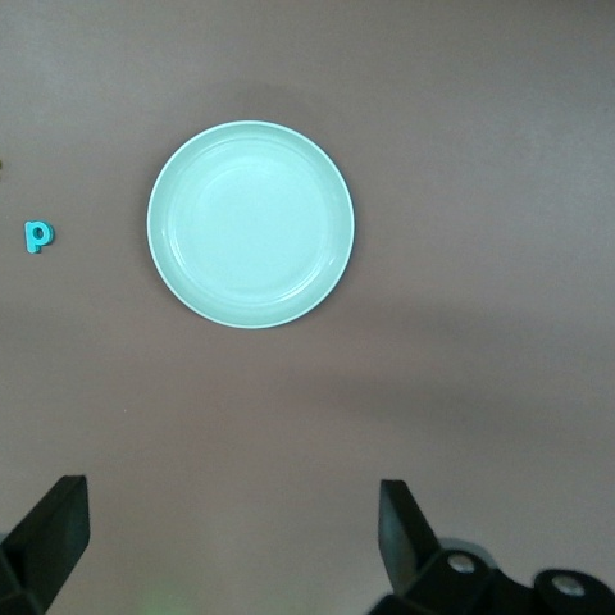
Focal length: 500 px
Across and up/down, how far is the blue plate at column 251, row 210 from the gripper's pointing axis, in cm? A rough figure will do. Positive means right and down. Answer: [-1, -12]
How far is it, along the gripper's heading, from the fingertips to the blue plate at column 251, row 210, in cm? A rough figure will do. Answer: 35
